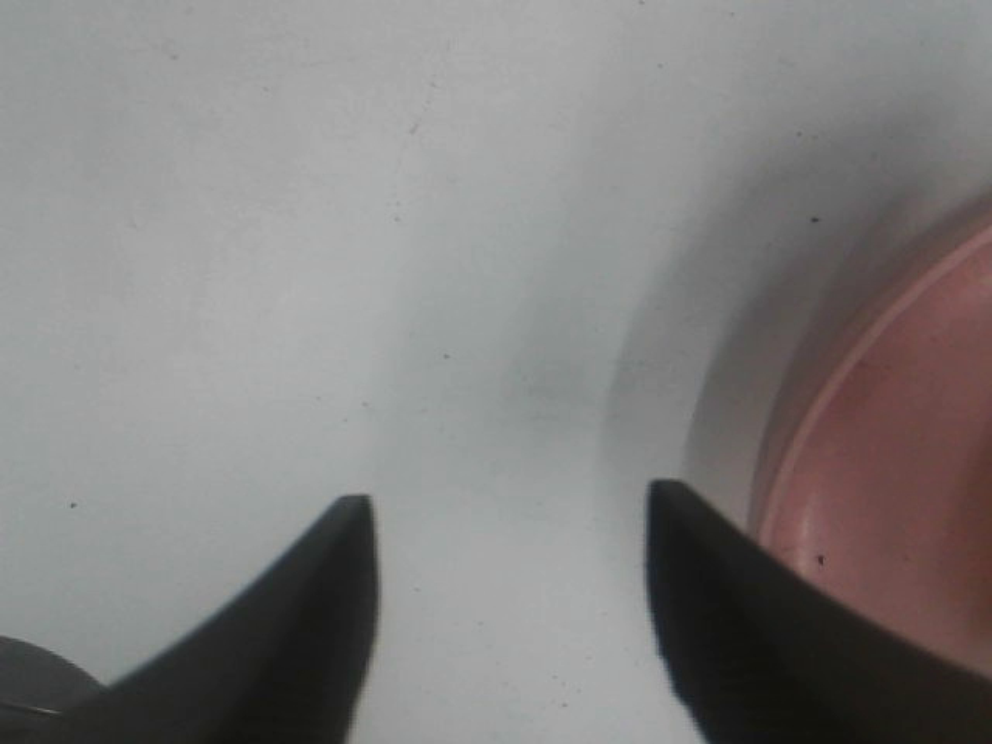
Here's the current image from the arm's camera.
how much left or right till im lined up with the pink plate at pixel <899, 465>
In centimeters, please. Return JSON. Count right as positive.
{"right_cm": 10.6}
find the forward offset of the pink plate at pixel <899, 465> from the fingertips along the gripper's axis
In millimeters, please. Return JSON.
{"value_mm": 74}
